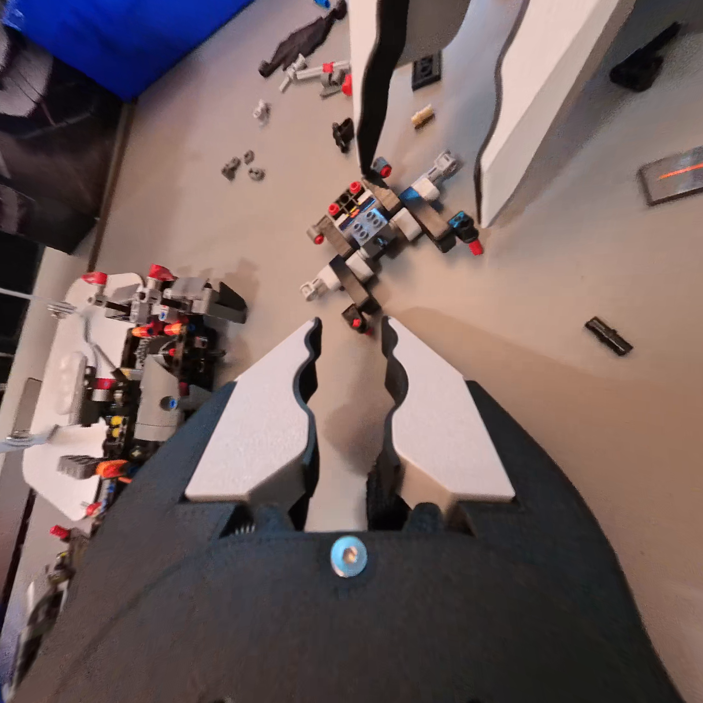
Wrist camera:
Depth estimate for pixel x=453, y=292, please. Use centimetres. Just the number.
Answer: 14.1
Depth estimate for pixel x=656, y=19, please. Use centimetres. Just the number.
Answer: 12.1
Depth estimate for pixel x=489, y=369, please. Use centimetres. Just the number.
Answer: 12.8
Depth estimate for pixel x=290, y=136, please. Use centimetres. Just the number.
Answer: 21.7
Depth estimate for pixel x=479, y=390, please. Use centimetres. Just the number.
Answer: 9.0
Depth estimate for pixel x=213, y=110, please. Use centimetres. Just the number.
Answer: 27.3
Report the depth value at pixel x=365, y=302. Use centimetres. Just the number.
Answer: 14.9
